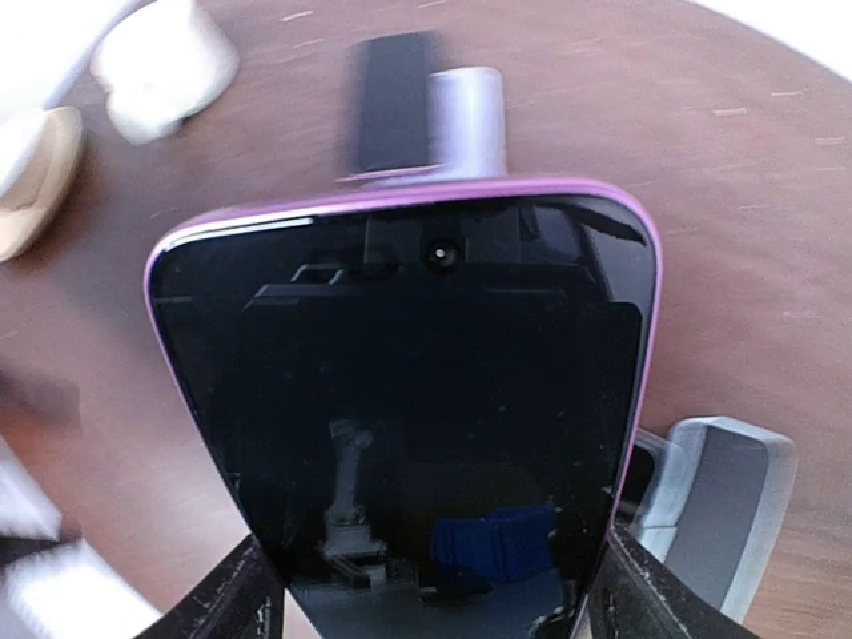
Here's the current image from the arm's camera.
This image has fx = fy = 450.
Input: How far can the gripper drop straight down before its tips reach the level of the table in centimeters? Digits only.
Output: 16.0
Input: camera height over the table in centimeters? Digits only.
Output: 26.3
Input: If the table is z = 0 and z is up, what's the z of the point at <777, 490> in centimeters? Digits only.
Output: 0.0
